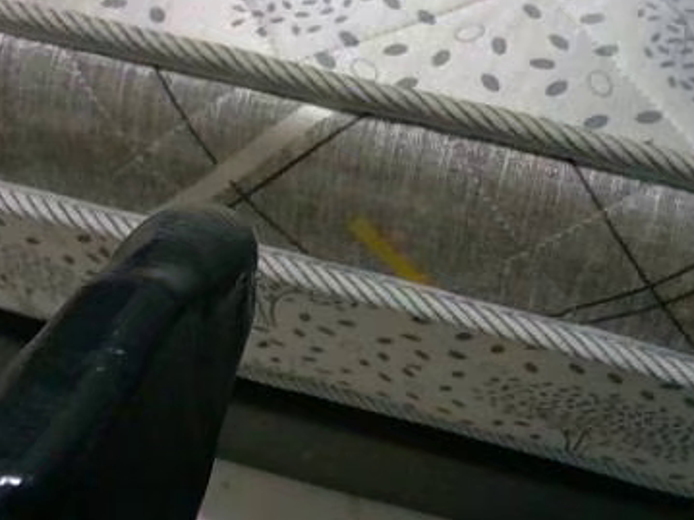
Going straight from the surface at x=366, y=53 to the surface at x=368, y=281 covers 3.2 inches.
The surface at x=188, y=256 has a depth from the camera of 3.3 inches.
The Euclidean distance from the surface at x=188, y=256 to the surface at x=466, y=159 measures 7.1 inches.
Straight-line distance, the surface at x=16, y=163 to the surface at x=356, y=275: 5.4 inches.
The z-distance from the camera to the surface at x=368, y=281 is 11.4 inches.
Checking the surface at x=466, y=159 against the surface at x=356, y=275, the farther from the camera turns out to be the surface at x=356, y=275.
